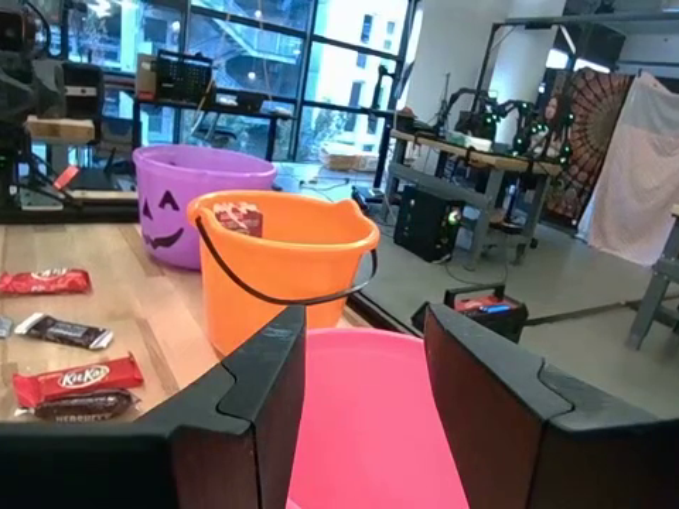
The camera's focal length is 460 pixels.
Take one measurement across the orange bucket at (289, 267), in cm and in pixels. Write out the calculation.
True size: about 14.6 cm
Opposite edges: (203, 276), (377, 245)
Size in pixels = sqrt((377 - 203)^2 + (276 - 245)^2) = 177 px
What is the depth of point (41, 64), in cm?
48.0
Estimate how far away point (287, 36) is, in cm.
430.7
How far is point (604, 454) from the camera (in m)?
0.05
